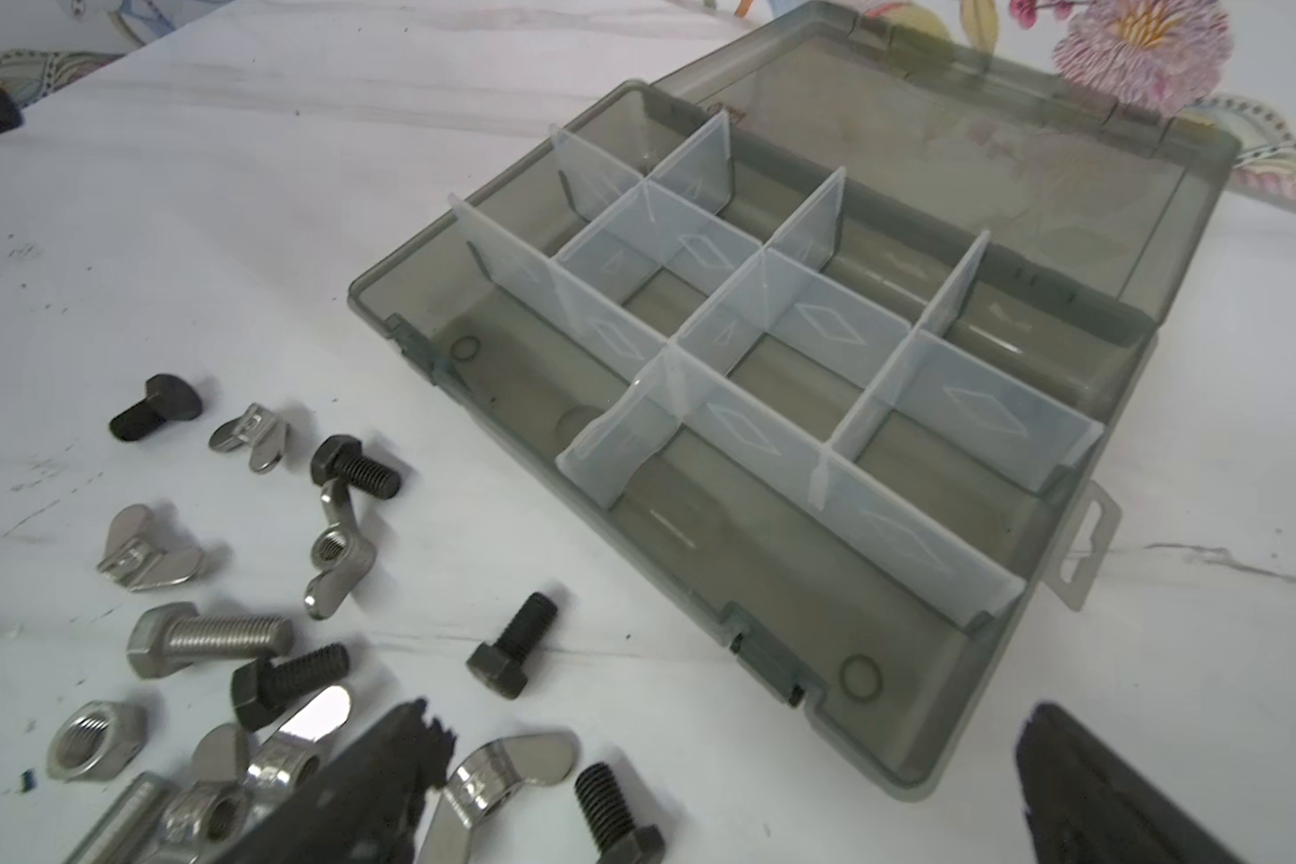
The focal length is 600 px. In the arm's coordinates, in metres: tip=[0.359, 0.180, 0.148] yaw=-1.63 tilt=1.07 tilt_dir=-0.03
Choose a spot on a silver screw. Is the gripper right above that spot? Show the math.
Silver screw: pixel (173, 637)
Spot straight below the gripper: (734, 789)
Gap right in the picture ≈ -0.214 m
Gap up in the picture ≈ 0.047 m
Picture right, in the arm's axes = (cos(yaw), sin(yaw)) = (cos(-1.63), sin(-1.63)) = (-0.059, -0.998)
Picture up, in the arm's axes = (-sin(yaw), cos(yaw)) = (0.998, -0.059)
Move = gap right × picture right + gap up × picture up = -0.214 × (-0.059, -0.998) + 0.047 × (0.998, -0.059) = (0.060, 0.211) m
Goal = tip + move = (0.359, 0.180) + (0.060, 0.211) = (0.419, 0.391) m
Length of the move = √(0.060² + 0.211²) = 0.219 m
Lined up (within 0.02 m)? 0.219 ≥ 0.02, so no
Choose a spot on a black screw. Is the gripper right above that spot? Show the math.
Black screw: pixel (173, 402)
Spot straight below the gripper: (734, 789)
Gap right in the picture ≈ -0.271 m
Gap up in the picture ≈ 0.151 m
Picture right, in the arm's axes = (cos(yaw), sin(yaw)) = (cos(-1.63), sin(-1.63)) = (-0.059, -0.998)
Picture up, in the arm's axes = (-sin(yaw), cos(yaw)) = (0.998, -0.059)
Move = gap right × picture right + gap up × picture up = -0.271 × (-0.059, -0.998) + 0.151 × (0.998, -0.059) = (0.167, 0.262) m
Goal = tip + move = (0.359, 0.180) + (0.167, 0.262) = (0.526, 0.442) m
Length of the move = √(0.167² + 0.262²) = 0.311 m
Lined up (within 0.02 m)? 0.311 ≥ 0.02, so no
